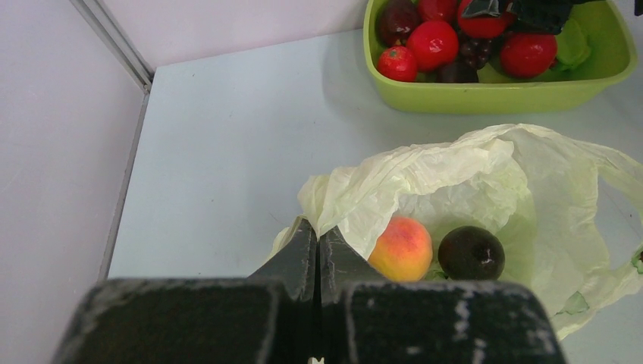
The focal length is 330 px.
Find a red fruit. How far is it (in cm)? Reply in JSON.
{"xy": [431, 43], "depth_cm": 50.2}
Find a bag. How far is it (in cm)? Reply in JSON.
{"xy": [507, 181], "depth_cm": 35.2}
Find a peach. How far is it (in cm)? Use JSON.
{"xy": [400, 257], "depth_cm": 33.1}
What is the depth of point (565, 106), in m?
0.460
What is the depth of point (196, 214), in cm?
47.5
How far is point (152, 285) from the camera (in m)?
0.034
